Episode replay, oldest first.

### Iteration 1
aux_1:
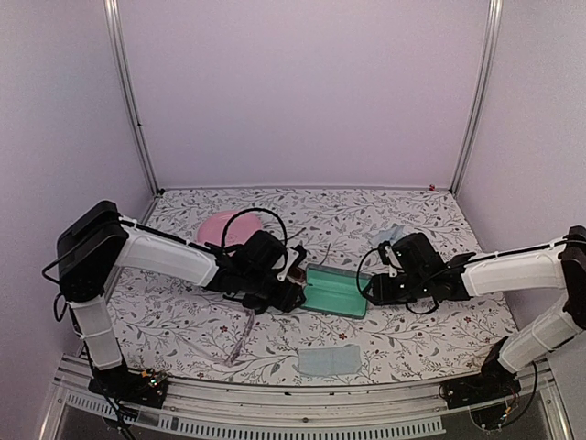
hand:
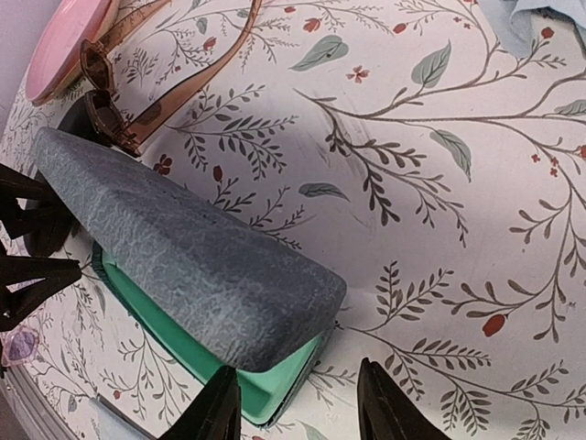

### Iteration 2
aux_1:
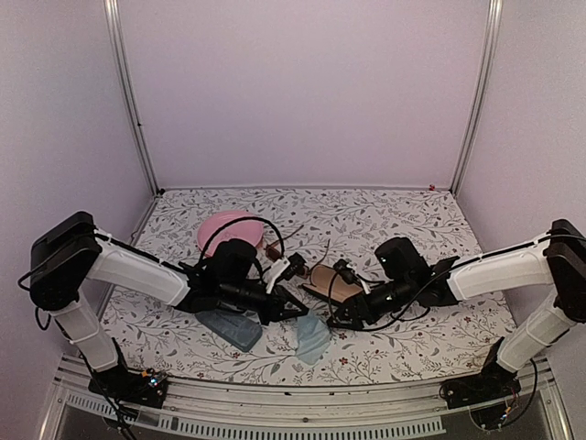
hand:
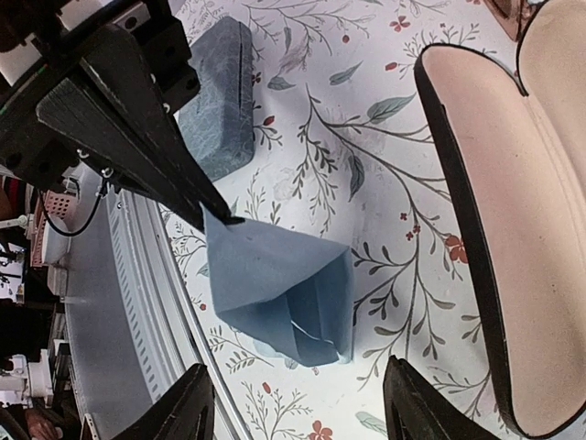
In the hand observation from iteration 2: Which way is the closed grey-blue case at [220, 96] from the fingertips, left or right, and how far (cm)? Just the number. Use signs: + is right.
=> -5.6
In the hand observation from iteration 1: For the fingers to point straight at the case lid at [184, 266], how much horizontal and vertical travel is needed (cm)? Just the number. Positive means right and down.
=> [-2.6, -4.9]
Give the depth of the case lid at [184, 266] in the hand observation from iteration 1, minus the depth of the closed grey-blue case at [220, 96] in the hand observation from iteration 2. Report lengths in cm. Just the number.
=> -15.2
